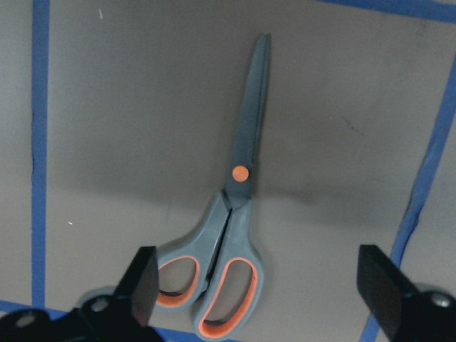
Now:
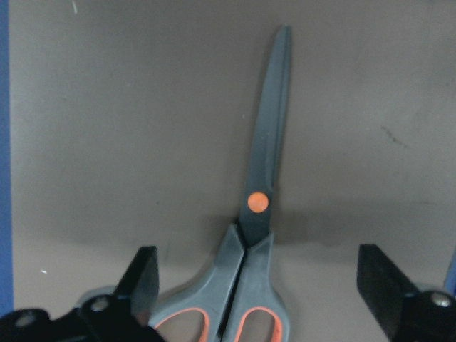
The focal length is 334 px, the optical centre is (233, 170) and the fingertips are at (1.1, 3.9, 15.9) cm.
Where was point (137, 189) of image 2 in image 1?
[145, 159]
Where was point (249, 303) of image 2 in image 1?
[232, 254]
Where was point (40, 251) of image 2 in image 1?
[69, 207]
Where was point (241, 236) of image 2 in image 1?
[226, 201]
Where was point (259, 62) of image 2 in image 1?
[244, 61]
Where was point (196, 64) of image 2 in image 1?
[193, 62]
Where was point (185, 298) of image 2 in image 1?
[181, 247]
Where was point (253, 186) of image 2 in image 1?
[237, 161]
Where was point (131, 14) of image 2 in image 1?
[144, 20]
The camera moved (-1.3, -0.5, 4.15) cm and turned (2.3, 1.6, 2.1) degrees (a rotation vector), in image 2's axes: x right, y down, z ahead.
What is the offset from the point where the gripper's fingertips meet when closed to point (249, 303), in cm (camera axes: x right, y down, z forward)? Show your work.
Same point in image 1: (232, 254)
Lens distortion: small
Without the rotation = (232, 254) rotated by (-2.3, -1.6, -2.1) degrees = (226, 269)
Parallax in y = 269 - 303 = -34 px
Pixels from centre = 269 - 170 = 99 px
Depth = (focal length * move down - pixels from centre * move ahead) / parallax = (334 * (-0.5) - 99 * 4.15) / (-34) = (-167 - 410.85) / (-34) = -577.85 / (-34) = 17.0 cm
Right of the camera = (x - centre x) * depth / focal length = (249 - 233) * 17.0 / 334 = 0.8 cm
Down from the camera = (y - centre y) * depth / focal length = (303 - 170) * 17.0 / 334 = 6.8 cm
From the fingertips = (right, down, depth) - fingertips = (0.8, 6.8, 17.0) - (1.1, 3.9, 15.9) = (-0.3, 2.9, 1.1) cm
Between the fingers? no
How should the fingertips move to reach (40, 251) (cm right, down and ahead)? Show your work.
Same point in image 1: (69, 207)
Lens distortion: small
Without the rotation = (69, 207) rotated by (-2.3, -1.6, -2.1) degrees = (58, 228)
Parallax in y = 228 - 251 = -23 px
Pixels from centre = 228 - 170 = 58 px
Depth = (focal length * move down - pixels from centre * move ahead) / parallax = (334 * (-0.5) - 58 * 4.15) / (-23) = (-167 - 240.7) / (-23) = -407.7 / (-23) = 17.7 cm
Right of the camera = (x - centre x) * depth / focal length = (40 - 233) * 17.7 / 334 = -10.2 cm
Down from the camera = (y - centre y) * depth / focal length = (251 - 170) * 17.7 / 334 = 4.3 cm
From the fingertips = (right, down, depth) - fingertips = (-10.2, 4.3, 17.7) - (1.1, 3.9, 15.9) = (-11.3, 0.4, 1.8) cm
Between the fingers? no
